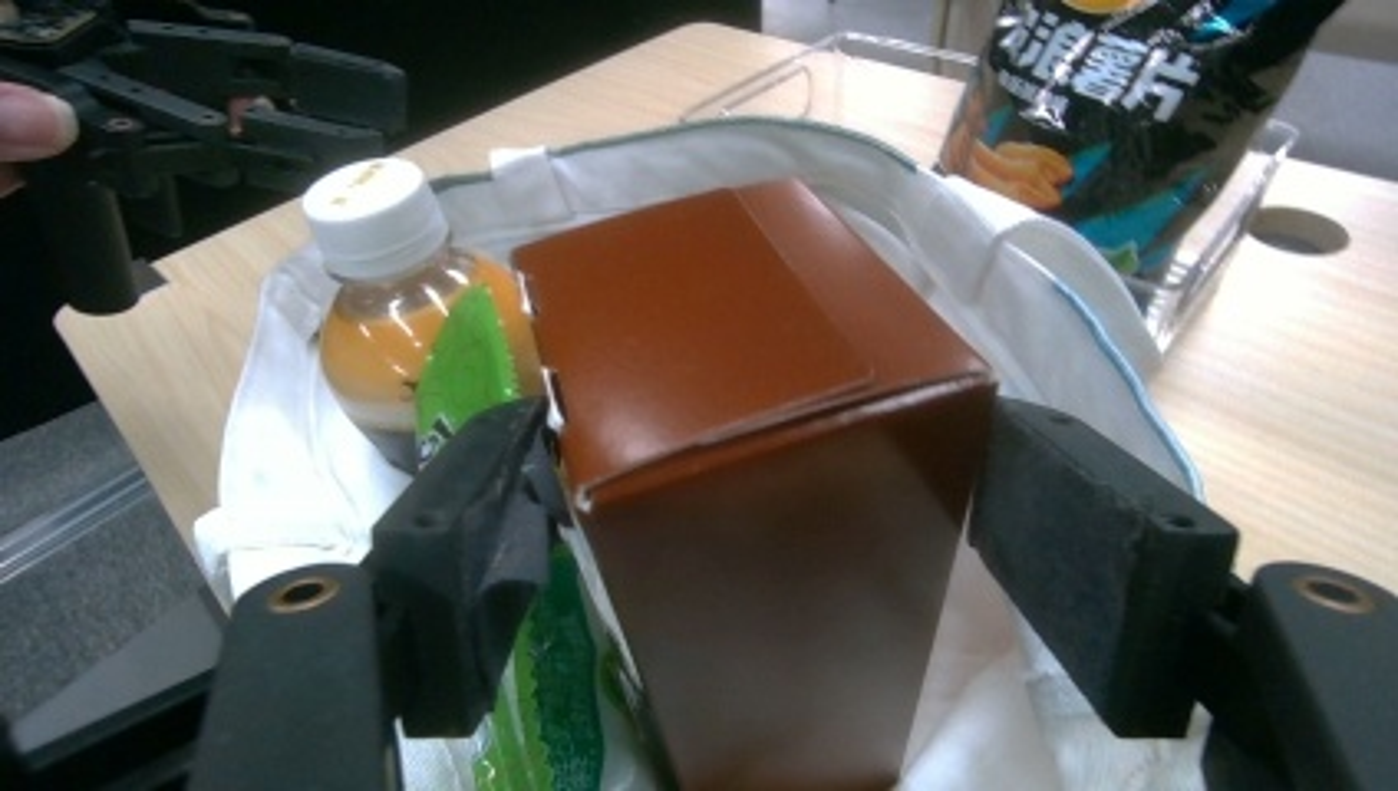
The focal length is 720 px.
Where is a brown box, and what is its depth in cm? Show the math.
Position in the image: (773, 393)
Edge pixels: (589, 537), (984, 446)
Size in pixels = √((984 - 589)² + (537 - 446)²) = 405 px
True size ≈ 4.8 cm
Distance from the camera = focal length · true size / size in pixels = 720 · 4.8 / 405 = 8.5 cm
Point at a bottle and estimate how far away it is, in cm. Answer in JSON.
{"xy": [377, 222], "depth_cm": 16.5}
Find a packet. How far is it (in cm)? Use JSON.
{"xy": [1122, 90], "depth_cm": 27.8}
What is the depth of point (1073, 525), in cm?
7.7
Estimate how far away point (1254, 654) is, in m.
0.060
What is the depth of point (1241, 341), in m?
0.339
